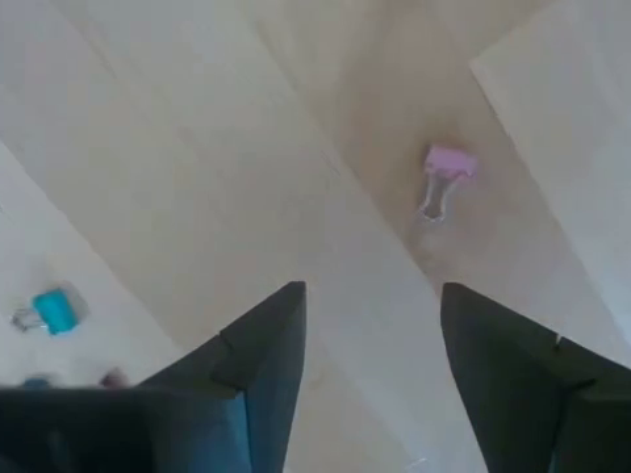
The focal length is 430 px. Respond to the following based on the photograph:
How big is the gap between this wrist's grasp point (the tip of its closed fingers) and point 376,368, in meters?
0.06

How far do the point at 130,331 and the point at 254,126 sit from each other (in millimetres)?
92

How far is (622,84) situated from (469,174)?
53 mm

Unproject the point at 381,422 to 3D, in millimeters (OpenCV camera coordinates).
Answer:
(26, 73, 164)

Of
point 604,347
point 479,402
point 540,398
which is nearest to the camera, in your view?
point 540,398

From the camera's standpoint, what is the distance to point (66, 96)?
14.7 cm

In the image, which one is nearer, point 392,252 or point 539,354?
point 539,354

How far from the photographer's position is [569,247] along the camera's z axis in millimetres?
139

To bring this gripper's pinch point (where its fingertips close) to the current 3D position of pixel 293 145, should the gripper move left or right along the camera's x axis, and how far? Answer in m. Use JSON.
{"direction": "left", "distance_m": 0.024}

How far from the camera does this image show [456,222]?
0.464ft

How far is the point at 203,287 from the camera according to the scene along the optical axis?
0.521 ft

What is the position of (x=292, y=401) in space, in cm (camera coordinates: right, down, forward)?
(-0.5, 3.4, 8.8)

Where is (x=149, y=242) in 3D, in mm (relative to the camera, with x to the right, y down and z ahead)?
(-60, 2, 157)

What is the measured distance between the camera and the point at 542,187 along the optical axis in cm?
13.5

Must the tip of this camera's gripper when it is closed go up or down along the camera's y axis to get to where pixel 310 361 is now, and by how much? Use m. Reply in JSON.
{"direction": "down", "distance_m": 0.029}

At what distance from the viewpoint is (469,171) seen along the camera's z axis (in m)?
0.14

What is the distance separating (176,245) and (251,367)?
0.10 m

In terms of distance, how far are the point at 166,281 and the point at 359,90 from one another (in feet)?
0.32

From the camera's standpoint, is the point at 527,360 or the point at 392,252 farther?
the point at 392,252

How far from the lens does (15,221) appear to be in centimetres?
16.1

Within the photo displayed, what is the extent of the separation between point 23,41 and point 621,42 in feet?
0.62

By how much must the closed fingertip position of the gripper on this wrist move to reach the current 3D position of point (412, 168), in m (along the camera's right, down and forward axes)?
(0.015, -0.041, 0.031)

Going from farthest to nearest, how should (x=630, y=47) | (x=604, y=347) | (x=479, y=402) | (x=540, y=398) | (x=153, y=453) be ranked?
(x=604, y=347), (x=630, y=47), (x=479, y=402), (x=540, y=398), (x=153, y=453)

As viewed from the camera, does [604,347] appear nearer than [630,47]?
No

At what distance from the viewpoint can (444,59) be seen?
0.13 metres

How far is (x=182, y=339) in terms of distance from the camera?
6.51 inches
